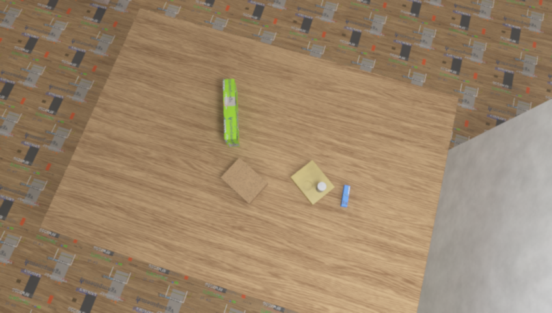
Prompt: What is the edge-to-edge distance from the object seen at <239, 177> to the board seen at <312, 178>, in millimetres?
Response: 60

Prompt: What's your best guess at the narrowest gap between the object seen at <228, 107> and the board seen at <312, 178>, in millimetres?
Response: 159

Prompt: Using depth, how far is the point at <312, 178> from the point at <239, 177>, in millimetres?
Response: 184

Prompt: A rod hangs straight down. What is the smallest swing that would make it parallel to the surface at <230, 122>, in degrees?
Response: 90

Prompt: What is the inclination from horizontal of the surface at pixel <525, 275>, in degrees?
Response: 90

